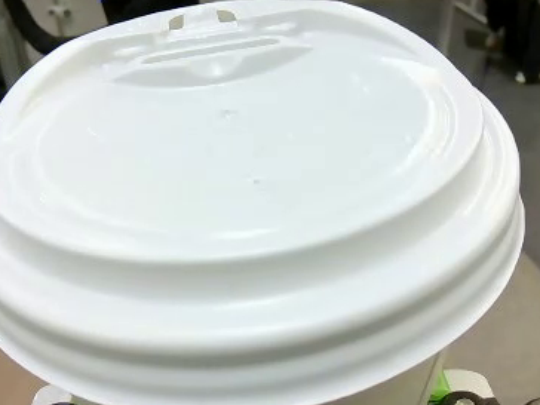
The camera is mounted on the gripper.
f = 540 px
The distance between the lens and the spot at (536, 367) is 145 cm.
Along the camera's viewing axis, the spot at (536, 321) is 159 cm out.
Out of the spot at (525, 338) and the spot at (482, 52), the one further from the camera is the spot at (482, 52).
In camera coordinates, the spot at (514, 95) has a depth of 279 cm.
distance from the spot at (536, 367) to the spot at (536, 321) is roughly 18 cm
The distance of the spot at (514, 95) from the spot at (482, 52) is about 57 cm.
